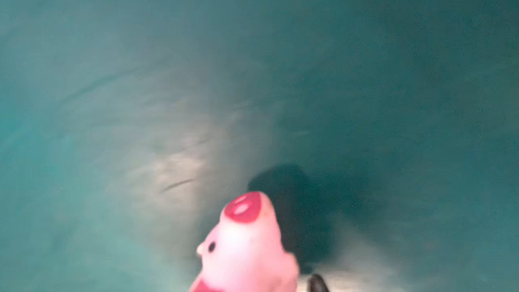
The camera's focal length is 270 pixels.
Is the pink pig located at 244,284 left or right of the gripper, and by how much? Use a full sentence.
Laterally, the pink pig located at 244,284 lies away from the gripper tips by 0.6 cm to the left.

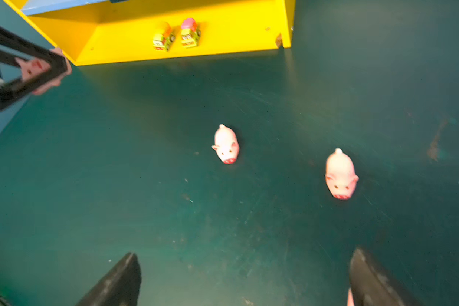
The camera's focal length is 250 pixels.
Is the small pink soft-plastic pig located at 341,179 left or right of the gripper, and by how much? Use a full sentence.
Laterally, the small pink soft-plastic pig located at 341,179 lies away from the gripper tips by 11.7 cm to the right.

